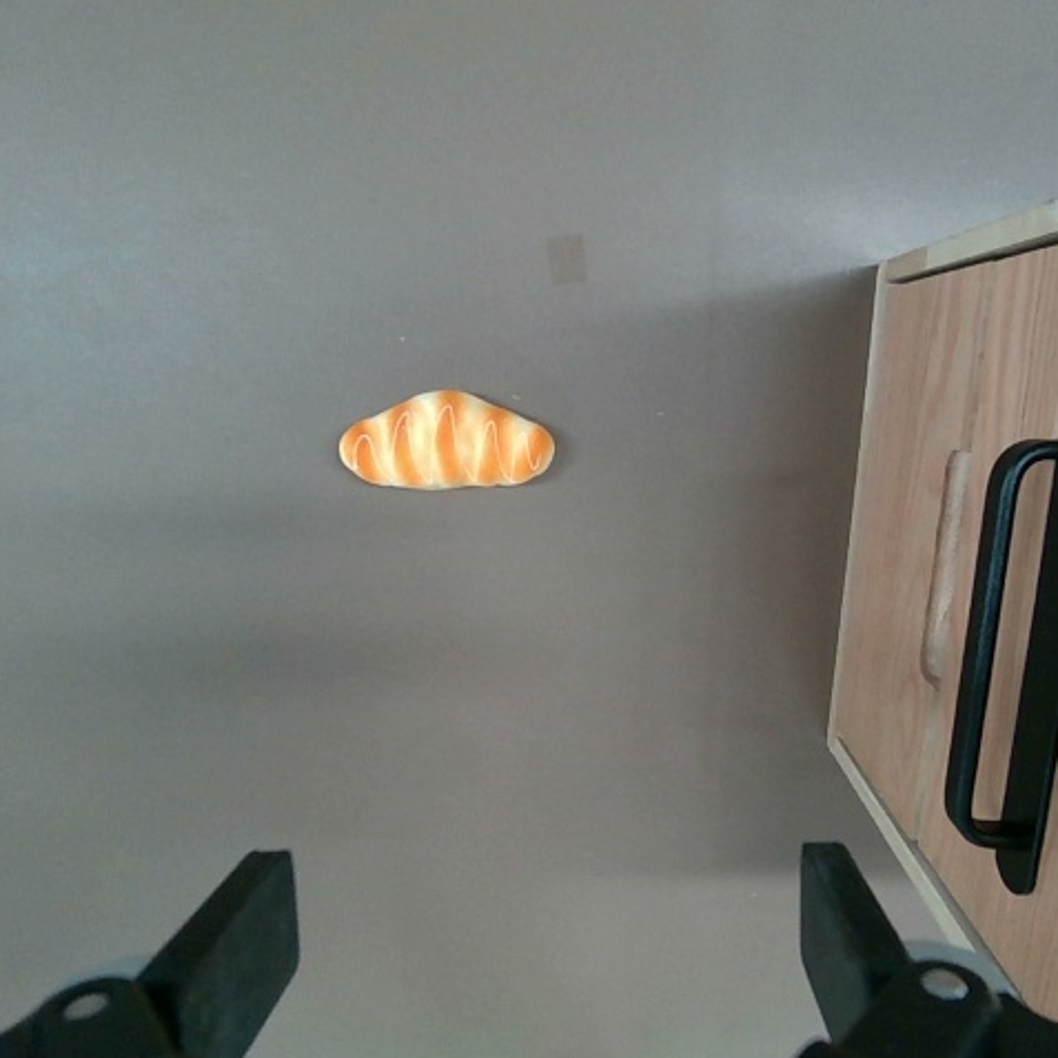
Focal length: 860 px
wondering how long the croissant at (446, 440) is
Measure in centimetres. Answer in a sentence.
Measured end to end, the croissant at (446, 440) is approximately 13.6 cm.
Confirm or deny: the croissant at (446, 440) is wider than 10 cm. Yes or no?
no
